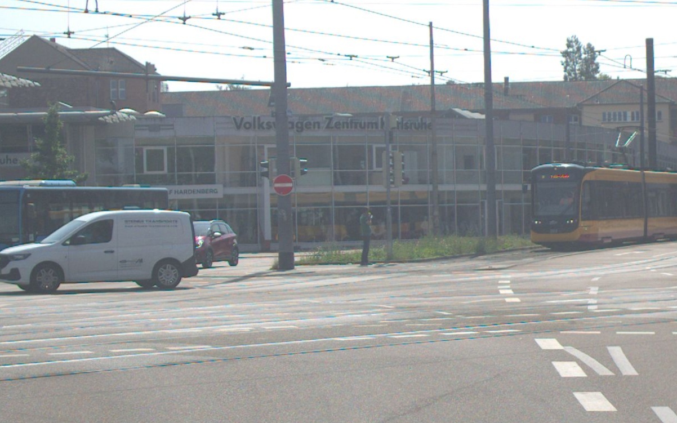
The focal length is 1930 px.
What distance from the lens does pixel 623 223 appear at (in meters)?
78.2

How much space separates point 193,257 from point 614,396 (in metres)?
27.8

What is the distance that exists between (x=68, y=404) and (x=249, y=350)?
5528 millimetres

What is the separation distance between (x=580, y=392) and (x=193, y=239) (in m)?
27.2

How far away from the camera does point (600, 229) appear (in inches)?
2964

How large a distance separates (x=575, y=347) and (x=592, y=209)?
5447 cm

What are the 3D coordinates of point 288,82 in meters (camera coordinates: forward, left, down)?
(55.63, 1.43, -3.68)

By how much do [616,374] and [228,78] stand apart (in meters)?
38.5

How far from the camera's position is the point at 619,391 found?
1735 cm

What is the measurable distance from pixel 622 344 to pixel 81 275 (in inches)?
894

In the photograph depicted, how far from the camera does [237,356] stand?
2066 centimetres

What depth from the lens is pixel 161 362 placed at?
2001 cm

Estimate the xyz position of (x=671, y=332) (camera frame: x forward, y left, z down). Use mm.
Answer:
(23567, -4081, 1477)

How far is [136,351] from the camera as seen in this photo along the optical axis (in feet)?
71.8

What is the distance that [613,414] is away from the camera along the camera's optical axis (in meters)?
15.1

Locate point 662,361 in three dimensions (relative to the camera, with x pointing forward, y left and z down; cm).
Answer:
(1958, -330, 152)

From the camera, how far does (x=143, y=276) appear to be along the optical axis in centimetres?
4337

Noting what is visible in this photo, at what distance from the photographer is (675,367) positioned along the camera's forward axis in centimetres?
1953
